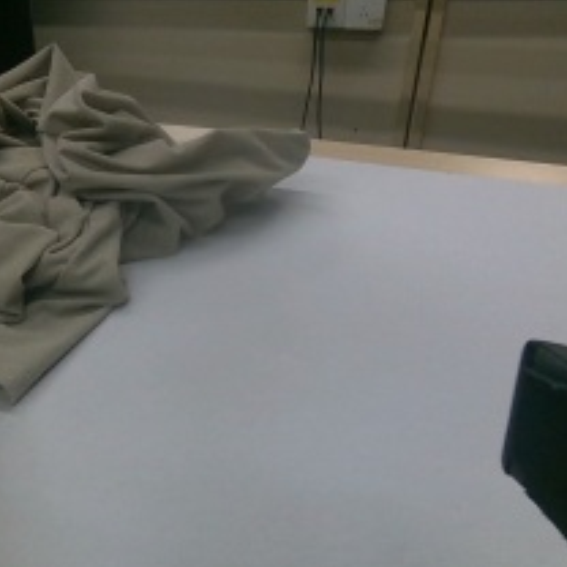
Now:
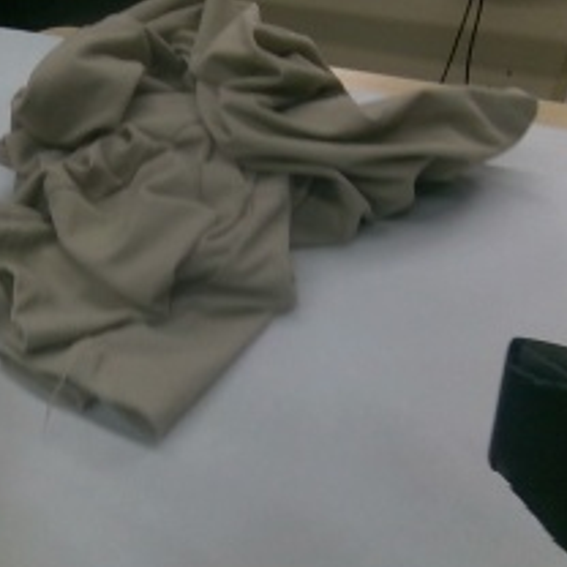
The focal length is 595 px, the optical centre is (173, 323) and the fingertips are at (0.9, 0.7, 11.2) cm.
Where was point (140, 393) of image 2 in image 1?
out of view
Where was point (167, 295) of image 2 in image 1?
[21, 300]
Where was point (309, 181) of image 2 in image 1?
[137, 207]
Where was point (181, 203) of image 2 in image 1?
[27, 226]
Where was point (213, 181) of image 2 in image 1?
[57, 210]
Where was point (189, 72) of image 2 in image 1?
[38, 129]
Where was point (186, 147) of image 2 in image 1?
[34, 187]
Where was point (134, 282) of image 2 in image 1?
out of view
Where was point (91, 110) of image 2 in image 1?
out of view
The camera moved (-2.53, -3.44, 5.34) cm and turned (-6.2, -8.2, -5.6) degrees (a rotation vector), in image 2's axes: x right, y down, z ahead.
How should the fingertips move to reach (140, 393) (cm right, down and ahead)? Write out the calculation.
Match in image 1: out of view, so can't triangulate
Estimated depth ≈ 19.0 cm
Right of the camera = (x - centre x) · depth / focal length = (140 - 173) · 19.0 / 595 = -1.1 cm
Down from the camera = (y - centre y) · depth / focal length = (393 - 323) · 19.0 / 595 = 2.2 cm
Offset = (right, down, depth) - fingertips = (-1.1, 2.2, 19.0) - (0.9, 0.7, 11.2) = (-2.0, 1.5, 7.8) cm
If I closed now, would that point be between the fingertips? no
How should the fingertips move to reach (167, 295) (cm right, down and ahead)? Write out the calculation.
Match in image 1: (21, 300)
Lens distortion: small
Without the rotation = (21, 300) rotated by (6.2, 8.2, 5.6) degrees = (114, 226)
Disparity in y = 226 - 295 = -69 px
Pixels from centre = 226 - 323 = -97 px
Depth = (focal length · move down - pixels from centre · move ahead) / disparity = (595 · (-3.44) - (-97) · 5.34) / (-69) = (-2046.8 - (-517.98)) / (-69) = -1528.82 / (-69) = 22.2 cm
Right of the camera = (x - centre x) · depth / focal length = (167 - 173) · 22.2 / 595 = -0.2 cm
Down from the camera = (y - centre y) · depth / focal length = (295 - 323) · 22.2 / 595 = -1.0 cm
Offset = (right, down, depth) - fingertips = (-0.2, -1.0, 22.2) - (0.9, 0.7, 11.2) = (-1.1, -1.7, 11.0) cm
If I closed now, would that point be between the fingertips? no
